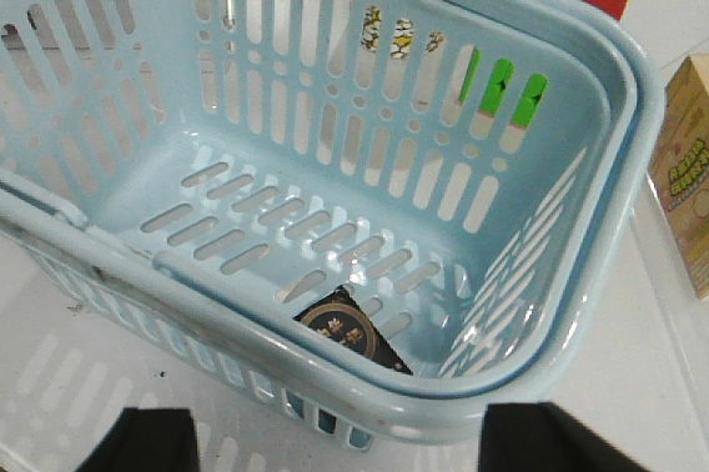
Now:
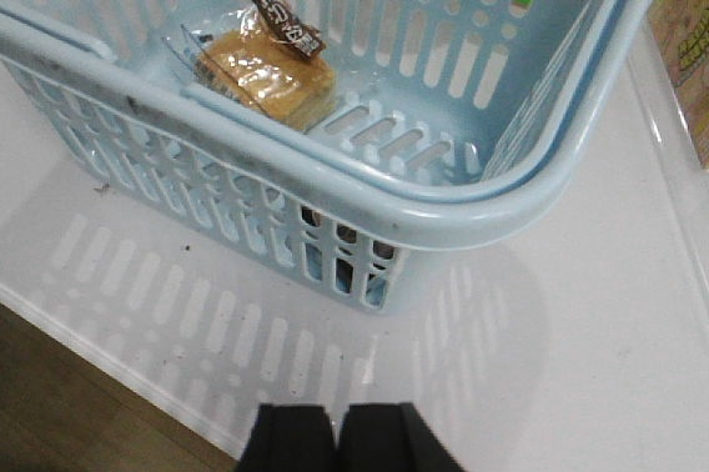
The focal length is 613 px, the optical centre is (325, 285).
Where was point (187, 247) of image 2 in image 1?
[162, 373]
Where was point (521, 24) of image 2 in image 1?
[511, 159]
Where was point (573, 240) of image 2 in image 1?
[568, 371]
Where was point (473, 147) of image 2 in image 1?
[463, 270]
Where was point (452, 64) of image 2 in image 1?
[442, 190]
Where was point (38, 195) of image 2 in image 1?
[7, 313]
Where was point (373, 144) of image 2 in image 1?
[361, 263]
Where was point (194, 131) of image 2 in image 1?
[164, 305]
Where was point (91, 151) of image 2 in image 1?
[64, 278]
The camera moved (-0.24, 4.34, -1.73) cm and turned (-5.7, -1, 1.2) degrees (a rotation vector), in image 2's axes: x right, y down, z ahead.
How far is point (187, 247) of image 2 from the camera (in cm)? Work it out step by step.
Same point in image 1: (162, 373)
Lens distortion: small
Corrected for the turn = (162, 373) rotated by (5.7, 1, -1.2) degrees = (176, 314)
Disparity in y = 314 − 247 = 67 px
Pixels from centre = 314 − 285 = 29 px
Depth = (focal length × move down − pixels from centre × move ahead) / disparity = (613 × 4.34 − 29 × (-1.73)) / 67 = (2660.42 − (-50.17)) / 67 = 2710.59 / 67 = 40.5 cm
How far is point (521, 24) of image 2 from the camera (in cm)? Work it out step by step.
Same point in image 1: (511, 159)
Lens distortion: small
Corrected for the turn = (511, 159) rotated by (5.7, 1, -1.2) degrees = (524, 89)
Disparity in y = 89 − 24 = 65 px
Pixels from centre = 89 − 285 = -196 px
Depth = (focal length × move down − pixels from centre × move ahead) / disparity = (613 × 4.34 − (-196) × (-1.73)) / 65 = (2660.42 − 339.08) / 65 = 2321.34 / 65 = 35.7 cm
